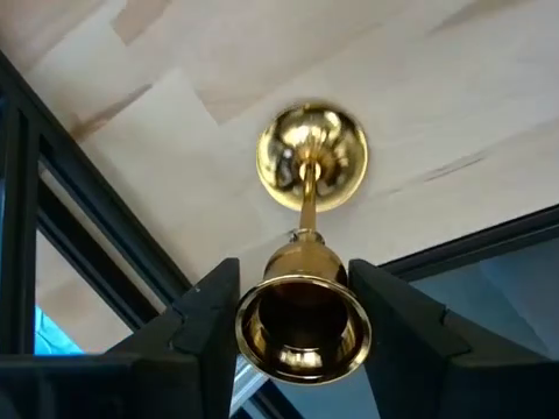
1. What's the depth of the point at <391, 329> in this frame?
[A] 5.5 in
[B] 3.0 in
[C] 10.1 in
[B]
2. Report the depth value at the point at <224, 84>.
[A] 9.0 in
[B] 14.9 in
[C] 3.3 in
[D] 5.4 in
[A]
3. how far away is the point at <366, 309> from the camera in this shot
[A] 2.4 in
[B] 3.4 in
[B]
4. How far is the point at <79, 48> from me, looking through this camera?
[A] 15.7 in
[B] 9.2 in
[B]
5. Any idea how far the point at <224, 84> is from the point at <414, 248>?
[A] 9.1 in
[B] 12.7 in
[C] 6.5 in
[C]
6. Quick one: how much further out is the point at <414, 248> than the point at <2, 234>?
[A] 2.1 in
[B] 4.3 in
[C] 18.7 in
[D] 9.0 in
[A]
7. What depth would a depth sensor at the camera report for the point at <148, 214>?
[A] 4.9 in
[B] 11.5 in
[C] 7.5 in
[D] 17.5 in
[B]
